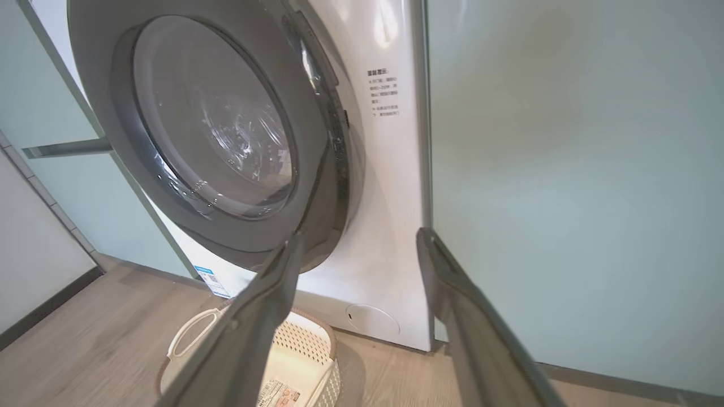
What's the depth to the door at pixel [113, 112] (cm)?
Around 44.1 cm
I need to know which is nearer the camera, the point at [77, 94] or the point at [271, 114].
The point at [271, 114]
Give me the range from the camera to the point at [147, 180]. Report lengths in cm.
Around 50.8 cm
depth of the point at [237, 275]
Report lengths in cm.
Around 64.1 cm
